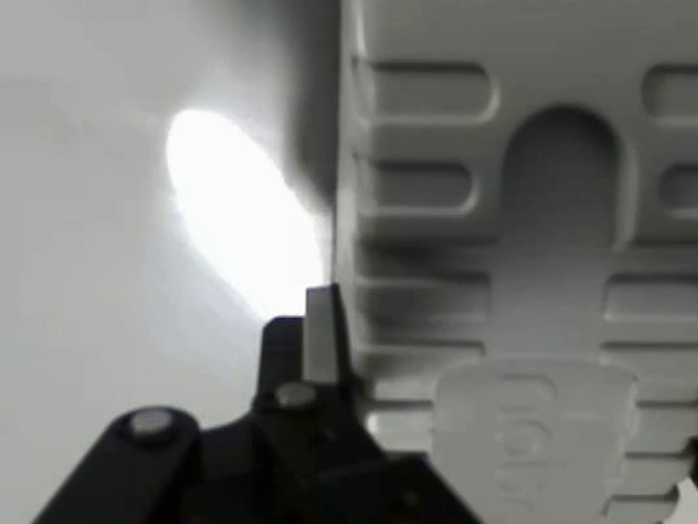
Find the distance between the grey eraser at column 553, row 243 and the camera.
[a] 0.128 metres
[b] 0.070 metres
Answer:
a
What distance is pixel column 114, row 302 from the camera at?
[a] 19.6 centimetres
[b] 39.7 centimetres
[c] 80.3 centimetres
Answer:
a
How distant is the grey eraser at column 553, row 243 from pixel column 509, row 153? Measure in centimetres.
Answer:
1.5 centimetres.
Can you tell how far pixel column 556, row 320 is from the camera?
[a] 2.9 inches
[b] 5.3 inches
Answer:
b
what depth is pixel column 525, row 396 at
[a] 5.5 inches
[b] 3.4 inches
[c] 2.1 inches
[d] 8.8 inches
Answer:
a
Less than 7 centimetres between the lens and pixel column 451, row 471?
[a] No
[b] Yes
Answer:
a
